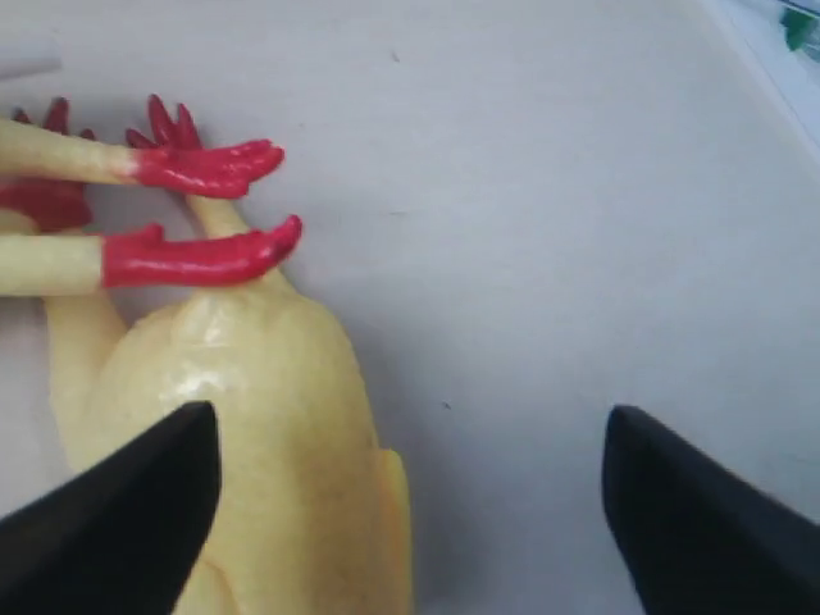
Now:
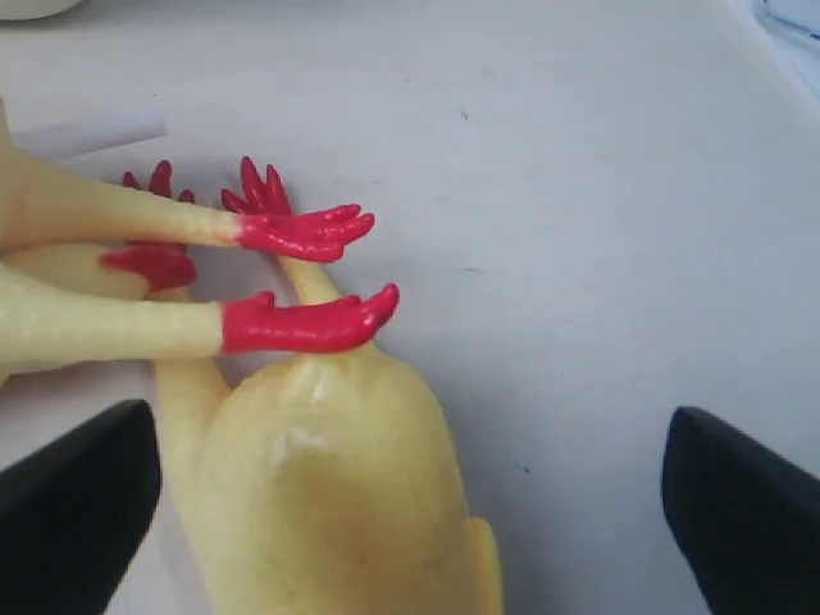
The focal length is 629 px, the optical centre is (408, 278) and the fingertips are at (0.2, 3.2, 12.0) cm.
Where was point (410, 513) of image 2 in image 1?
[311, 445]
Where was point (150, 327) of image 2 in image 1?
[18, 259]
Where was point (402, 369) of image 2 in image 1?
[310, 305]
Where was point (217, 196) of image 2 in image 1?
[121, 136]
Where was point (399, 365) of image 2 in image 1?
[306, 302]
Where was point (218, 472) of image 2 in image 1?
[107, 414]
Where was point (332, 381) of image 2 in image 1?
[229, 316]
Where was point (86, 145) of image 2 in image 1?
out of view
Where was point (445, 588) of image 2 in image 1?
[348, 518]
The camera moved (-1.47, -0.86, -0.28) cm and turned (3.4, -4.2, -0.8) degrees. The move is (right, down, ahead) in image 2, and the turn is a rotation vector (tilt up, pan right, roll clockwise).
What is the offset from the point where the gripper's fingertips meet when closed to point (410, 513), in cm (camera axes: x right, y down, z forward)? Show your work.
Same point in image 1: (311, 445)
Lens distortion: small
Without the rotation = (311, 445) rotated by (-3.4, 4.2, 0.8) degrees = (354, 483)
Parallax in x = 354 - 410 = -56 px
Pixels from centre = 354 - 408 = -54 px
Depth = (focal length · move right - pixels from centre · move ahead) / parallax = (629 · (-1.47) - (-54) · (-0.28)) / (-56) = (-924.63 - 15.12) / (-56) = -939.75 / (-56) = 16.8 cm
Right of the camera = (x - centre x) · depth / focal length = (410 - 408) · 16.8 / 629 = 0.1 cm
Down from the camera = (y - centre y) · depth / focal length = (513 - 278) · 16.8 / 629 = 6.3 cm
From the fingertips = (right, down, depth) - fingertips = (0.1, 6.3, 16.8) - (0.2, 3.2, 12.0) = (-0.1, 3.1, 4.8) cm
Is that point where the fingertips would close? no
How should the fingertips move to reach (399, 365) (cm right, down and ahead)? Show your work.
Same point in image 1: (306, 302)
Lens distortion: small
Without the rotation = (306, 302) rotated by (-3.4, 4.2, 0.8) degrees = (352, 338)
Parallax in x = 352 - 399 = -47 px
Pixels from centre = 352 - 408 = -56 px
Depth = (focal length · move right - pixels from centre · move ahead) / parallax = (629 · (-1.47) - (-56) · (-0.28)) / (-47) = (-924.63 - 15.68) / (-47) = -940.31 / (-47) = 20.0 cm
Right of the camera = (x - centre x) · depth / focal length = (399 - 408) · 20.0 / 629 = -0.3 cm
Down from the camera = (y - centre y) · depth / focal length = (365 - 278) · 20.0 / 629 = 2.8 cm
From the fingertips = (right, down, depth) - fingertips = (-0.3, 2.8, 20.0) - (0.2, 3.2, 12.0) = (-0.5, -0.4, 8.0) cm
Is that point where the fingertips would close? no
